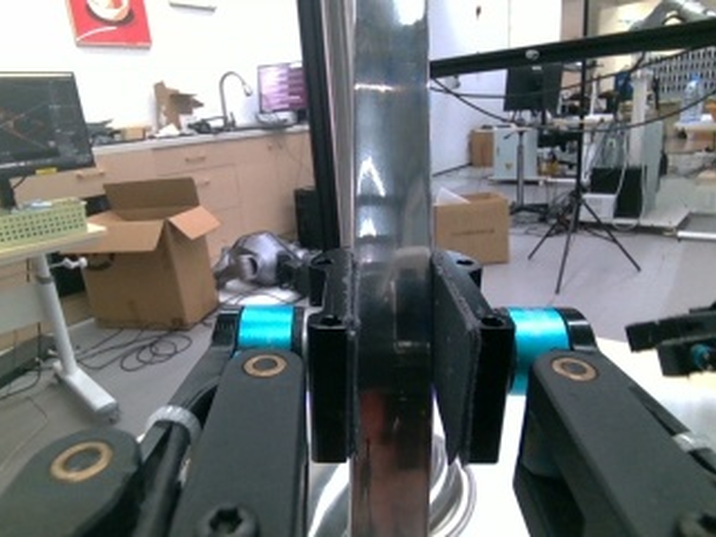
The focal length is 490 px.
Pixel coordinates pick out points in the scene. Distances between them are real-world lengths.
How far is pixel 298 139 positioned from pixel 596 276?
209.2 cm

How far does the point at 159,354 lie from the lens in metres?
1.997

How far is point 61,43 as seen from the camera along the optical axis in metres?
2.435

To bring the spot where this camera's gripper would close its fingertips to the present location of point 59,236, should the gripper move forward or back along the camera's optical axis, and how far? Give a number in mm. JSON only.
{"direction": "forward", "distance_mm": 1225}

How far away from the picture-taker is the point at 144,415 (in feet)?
5.177

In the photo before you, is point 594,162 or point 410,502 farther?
point 594,162

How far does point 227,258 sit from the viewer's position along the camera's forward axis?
2.670 meters

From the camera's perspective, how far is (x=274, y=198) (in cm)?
327.7

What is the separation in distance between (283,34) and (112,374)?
9.159 feet

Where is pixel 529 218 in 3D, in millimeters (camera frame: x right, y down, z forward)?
(1350, -399, 3875)

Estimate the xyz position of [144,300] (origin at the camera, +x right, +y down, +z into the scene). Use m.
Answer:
(-0.982, 0.149, 2.200)

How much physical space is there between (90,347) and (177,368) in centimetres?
53.2

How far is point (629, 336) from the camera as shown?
42.3 cm

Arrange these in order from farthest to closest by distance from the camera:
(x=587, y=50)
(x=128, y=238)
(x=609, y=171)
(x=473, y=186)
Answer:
(x=473, y=186)
(x=609, y=171)
(x=128, y=238)
(x=587, y=50)

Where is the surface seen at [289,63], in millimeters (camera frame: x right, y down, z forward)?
(-500, -1494, 3521)

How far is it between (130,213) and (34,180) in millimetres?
425

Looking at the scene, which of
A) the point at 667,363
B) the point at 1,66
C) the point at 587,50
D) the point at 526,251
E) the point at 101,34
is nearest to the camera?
the point at 667,363

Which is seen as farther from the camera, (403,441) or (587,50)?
(587,50)

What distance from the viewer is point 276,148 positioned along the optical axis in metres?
3.254

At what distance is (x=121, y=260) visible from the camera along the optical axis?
7.013 feet

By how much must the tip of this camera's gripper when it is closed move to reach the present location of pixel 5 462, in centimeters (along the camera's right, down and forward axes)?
(-104.0, 56.0, 127.1)

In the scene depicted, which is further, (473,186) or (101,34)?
(473,186)

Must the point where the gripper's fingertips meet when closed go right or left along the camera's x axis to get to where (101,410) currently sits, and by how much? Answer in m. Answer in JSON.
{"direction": "left", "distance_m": 0.825}

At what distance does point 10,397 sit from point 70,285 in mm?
689

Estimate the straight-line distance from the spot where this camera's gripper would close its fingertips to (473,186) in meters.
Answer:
4.957

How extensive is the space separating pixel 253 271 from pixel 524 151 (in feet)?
11.002

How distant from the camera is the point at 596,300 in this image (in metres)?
2.262
